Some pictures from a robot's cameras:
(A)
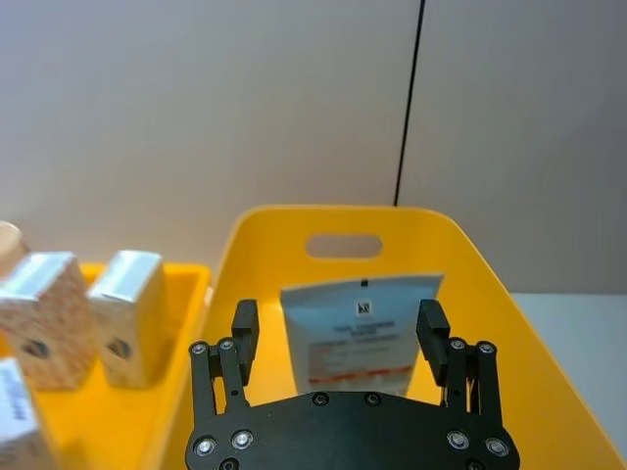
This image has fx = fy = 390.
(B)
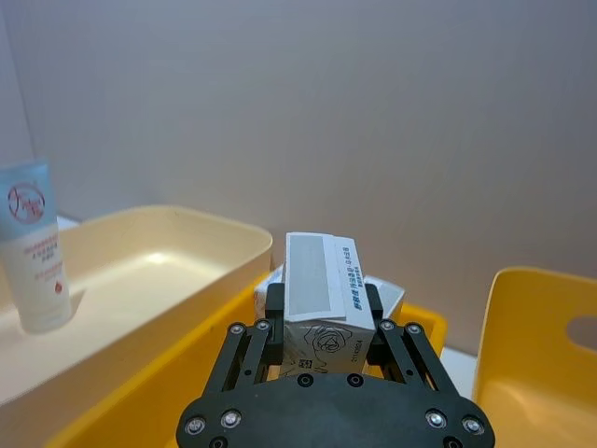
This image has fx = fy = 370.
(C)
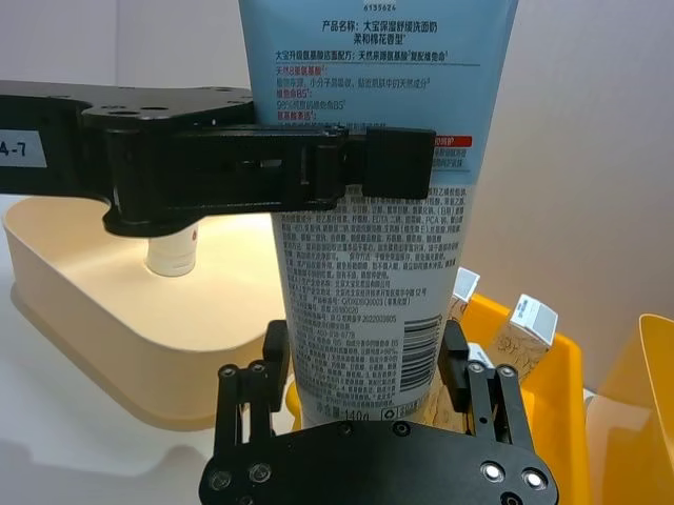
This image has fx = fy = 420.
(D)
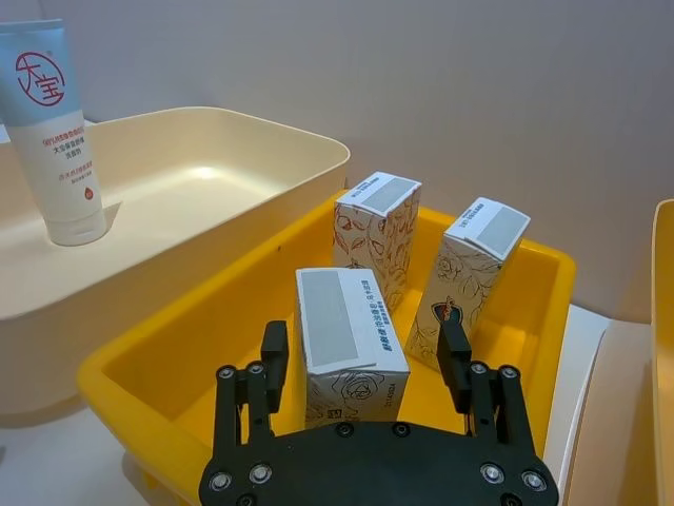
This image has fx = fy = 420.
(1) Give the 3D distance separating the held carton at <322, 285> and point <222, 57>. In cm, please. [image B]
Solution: They're about 36.4 cm apart.
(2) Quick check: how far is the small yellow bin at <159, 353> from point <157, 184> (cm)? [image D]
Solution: Around 33.0 cm, point to point.
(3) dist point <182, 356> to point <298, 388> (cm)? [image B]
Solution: Around 18.3 cm, point to point.
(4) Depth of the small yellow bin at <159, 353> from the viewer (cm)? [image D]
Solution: It's about 20.2 cm away.
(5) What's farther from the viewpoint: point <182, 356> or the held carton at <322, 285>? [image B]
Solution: My answer is point <182, 356>.
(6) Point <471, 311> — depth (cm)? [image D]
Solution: The depth is 23.4 cm.
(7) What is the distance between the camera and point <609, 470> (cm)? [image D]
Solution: Close to 15.2 cm.
